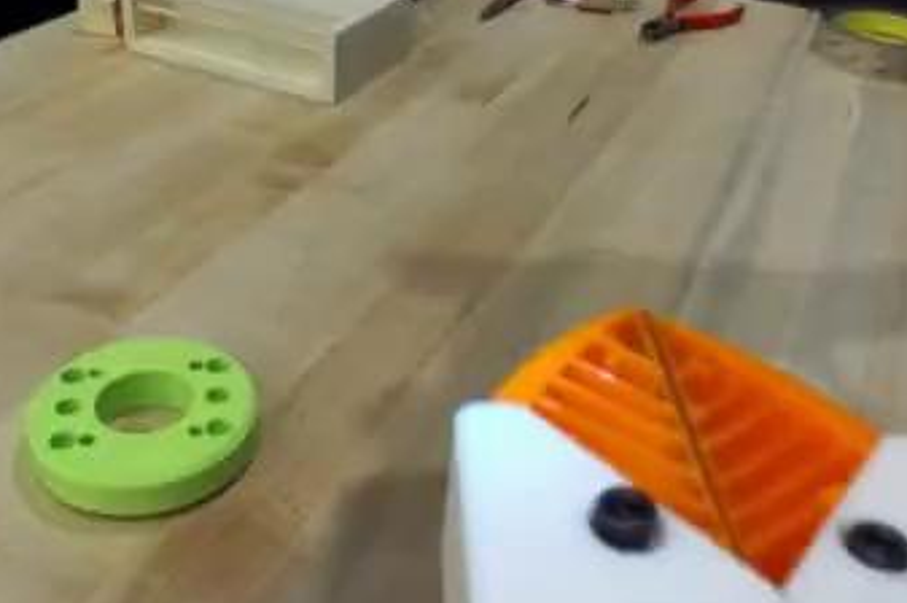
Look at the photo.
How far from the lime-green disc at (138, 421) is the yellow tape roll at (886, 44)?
It's about 64.3 cm.

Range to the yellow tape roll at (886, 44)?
Looks like 75.9 cm.

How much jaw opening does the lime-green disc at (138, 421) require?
I'd estimate 8.6 cm.

